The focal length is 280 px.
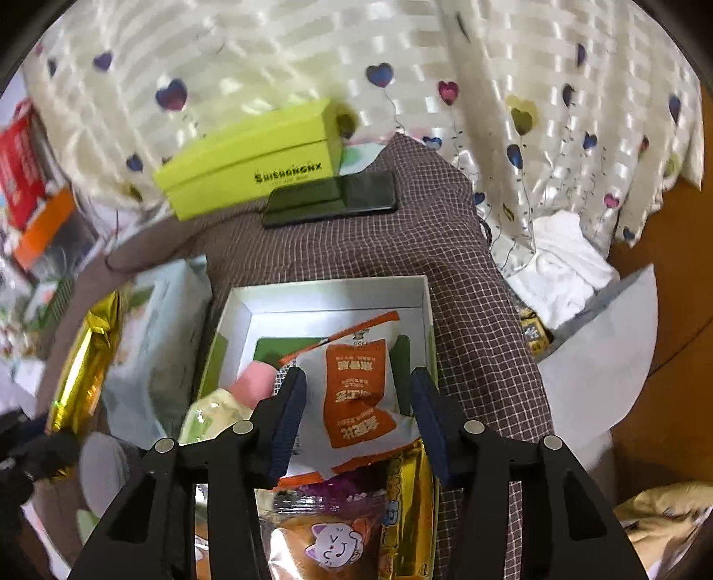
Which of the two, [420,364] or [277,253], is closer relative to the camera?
[420,364]

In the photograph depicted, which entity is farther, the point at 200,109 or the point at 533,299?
the point at 533,299

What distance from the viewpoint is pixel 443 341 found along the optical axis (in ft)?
0.60

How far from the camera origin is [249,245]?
0.968 ft

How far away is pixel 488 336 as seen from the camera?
0.592ft

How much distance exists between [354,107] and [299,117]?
0.15 metres

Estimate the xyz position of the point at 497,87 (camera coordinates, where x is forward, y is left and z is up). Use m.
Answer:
(0.237, -0.184, 0.279)

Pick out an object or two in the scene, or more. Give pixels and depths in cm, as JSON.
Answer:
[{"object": "orange-and-white packet", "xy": [357, 393], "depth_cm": 11.6}, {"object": "box", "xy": [426, 312], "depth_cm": 16.8}]

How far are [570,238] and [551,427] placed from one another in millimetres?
592

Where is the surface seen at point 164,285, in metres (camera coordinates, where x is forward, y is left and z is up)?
(0.189, 0.161, 0.014)

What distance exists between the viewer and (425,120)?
391 millimetres

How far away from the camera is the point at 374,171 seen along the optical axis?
0.33m

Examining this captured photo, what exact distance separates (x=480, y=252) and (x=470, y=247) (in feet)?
0.04

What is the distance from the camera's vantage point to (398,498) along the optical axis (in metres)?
0.10

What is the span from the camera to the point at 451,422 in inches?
3.16

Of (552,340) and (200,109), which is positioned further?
(552,340)

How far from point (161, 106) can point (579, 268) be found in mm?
916

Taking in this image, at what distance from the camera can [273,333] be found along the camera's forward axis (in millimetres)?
209
